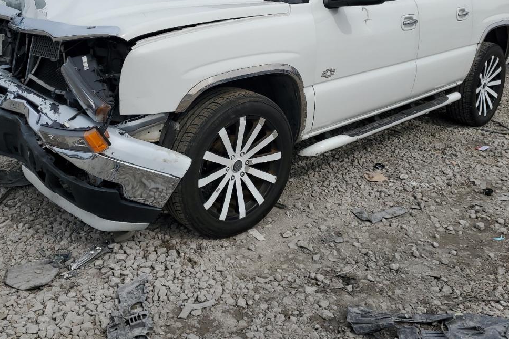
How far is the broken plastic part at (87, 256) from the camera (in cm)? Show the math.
Endpoints: (69, 268), (108, 245)
Physical size ≈ 25.2 cm
Apparent size = √((108 - 69)² + (268 - 245)²) = 45 px
Focal length ≈ 530 px
Depth = focal length · physical size / apparent size = 530 · 25.2 / 45 = 296.8 cm
